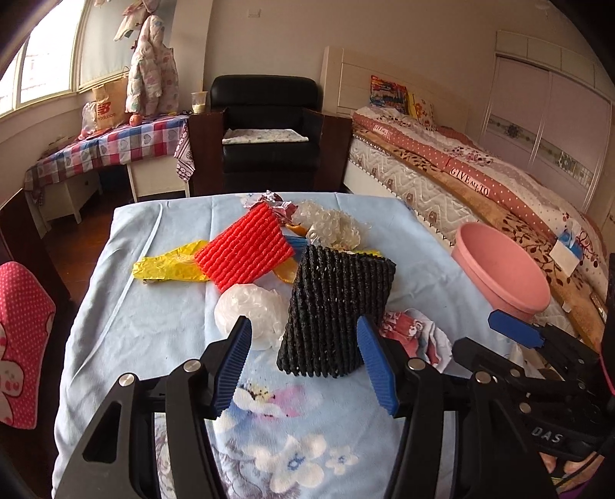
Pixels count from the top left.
In camera coordinates, the point at [428, 195] has a depth of 32.5 inches.
Along the camera's viewing axis, the bed at [480, 180] is 24.5 inches out.
Of the yellow wrapper at [168, 266] and the point at [350, 113], the one farther from the camera is the point at [350, 113].
From where the picture was taken, the point at [405, 155] is about 35.4 inches away.
